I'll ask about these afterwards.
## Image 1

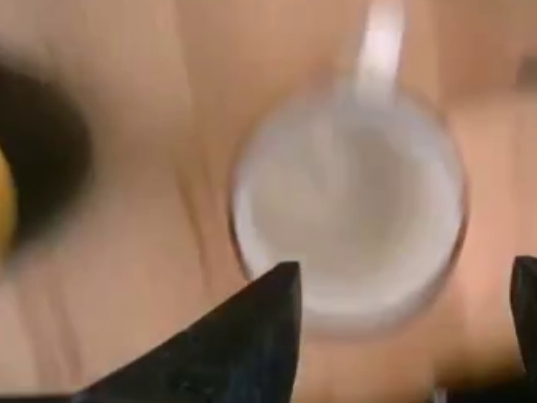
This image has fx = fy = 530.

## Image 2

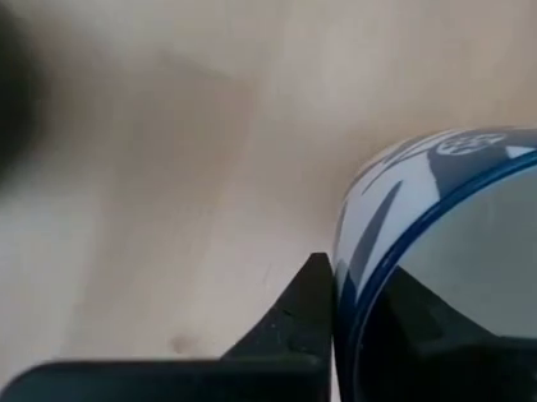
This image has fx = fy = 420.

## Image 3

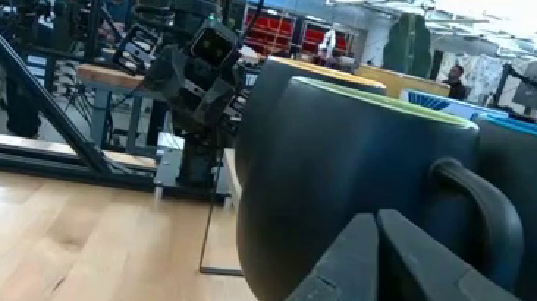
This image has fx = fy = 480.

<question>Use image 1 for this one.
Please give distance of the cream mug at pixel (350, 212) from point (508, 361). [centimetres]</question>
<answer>The segment joining the cream mug at pixel (350, 212) and point (508, 361) has a length of 21.6 cm.</answer>
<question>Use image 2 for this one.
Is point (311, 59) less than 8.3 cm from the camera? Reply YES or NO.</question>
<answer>NO</answer>
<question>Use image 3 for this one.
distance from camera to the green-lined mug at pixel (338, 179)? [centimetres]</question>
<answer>The camera's distance to the green-lined mug at pixel (338, 179) comes out to 15.0 cm.</answer>
